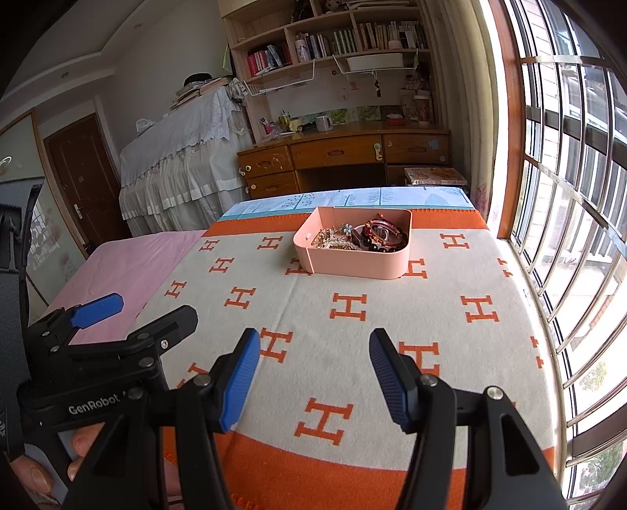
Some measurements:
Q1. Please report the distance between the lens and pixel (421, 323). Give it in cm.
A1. 26.0cm.

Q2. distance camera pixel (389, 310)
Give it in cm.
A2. It's 28.8cm away.

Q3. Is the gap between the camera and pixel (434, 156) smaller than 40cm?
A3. nope

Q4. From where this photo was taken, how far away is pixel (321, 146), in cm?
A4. Somewhere near 112.1cm.

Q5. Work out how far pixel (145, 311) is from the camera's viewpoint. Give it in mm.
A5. Somewhere near 395mm.

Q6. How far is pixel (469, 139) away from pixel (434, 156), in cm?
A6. Just about 25.1cm.

